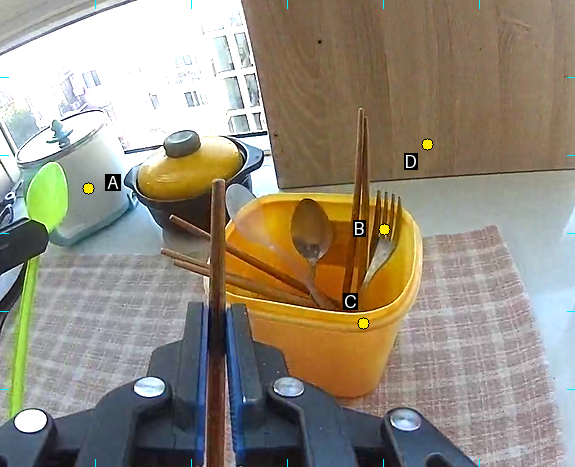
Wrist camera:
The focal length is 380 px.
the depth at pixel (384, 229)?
~29.3 centimeters
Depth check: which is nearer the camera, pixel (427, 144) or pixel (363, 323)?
pixel (363, 323)
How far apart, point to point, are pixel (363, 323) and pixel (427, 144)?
~37.9 centimeters
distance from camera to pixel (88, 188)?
~50.2 centimeters
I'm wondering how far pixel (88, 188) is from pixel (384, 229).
~42.7 centimeters
